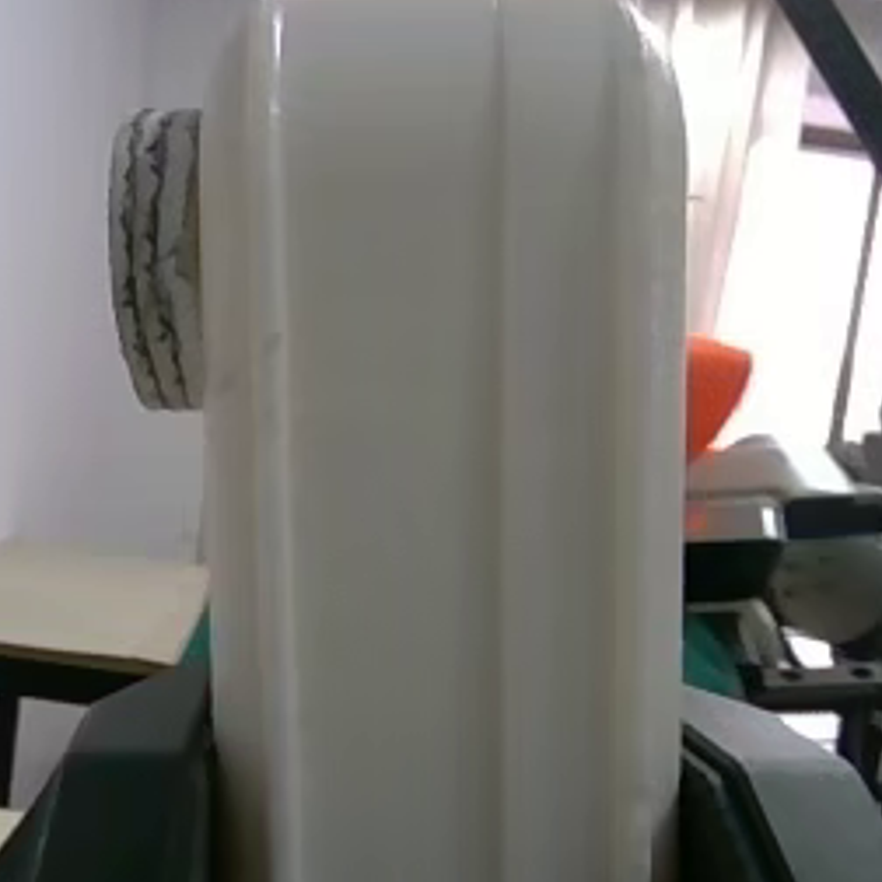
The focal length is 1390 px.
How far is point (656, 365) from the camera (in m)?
0.073
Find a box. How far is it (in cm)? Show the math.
Position in the image: (432, 649)
Endpoints: (215, 682), (677, 682)
Span in pixels = 677 - 215 = 462 px
Real span ≈ 2.5 cm
Depth = focal length * real span / span in pixels = 1390 * 2.5 / 462 = 7.5 cm
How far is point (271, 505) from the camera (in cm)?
7.4
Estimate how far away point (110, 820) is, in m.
0.070
